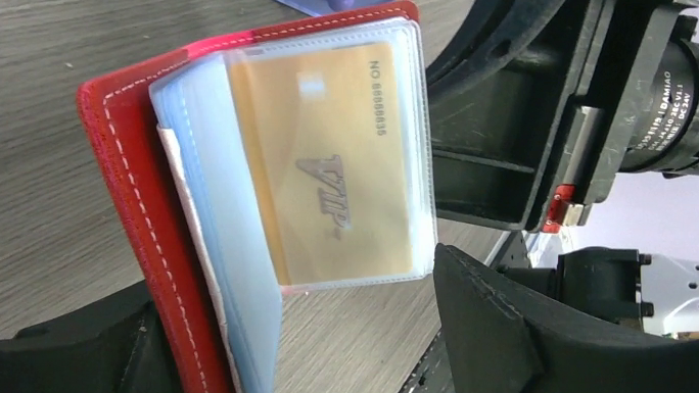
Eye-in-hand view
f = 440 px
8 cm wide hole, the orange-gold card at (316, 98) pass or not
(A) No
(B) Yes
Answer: (B) Yes
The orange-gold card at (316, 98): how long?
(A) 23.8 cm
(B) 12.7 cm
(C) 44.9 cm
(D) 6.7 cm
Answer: (D) 6.7 cm
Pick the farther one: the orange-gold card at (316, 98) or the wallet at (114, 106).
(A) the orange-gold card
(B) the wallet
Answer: (A) the orange-gold card
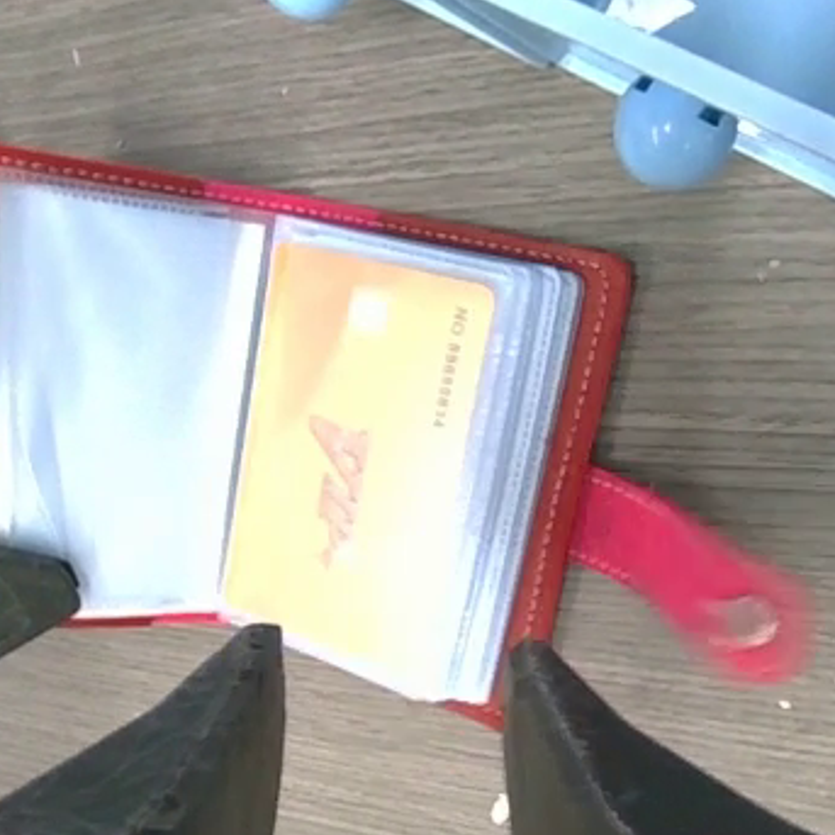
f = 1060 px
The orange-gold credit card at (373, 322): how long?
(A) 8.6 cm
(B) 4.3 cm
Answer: (A) 8.6 cm
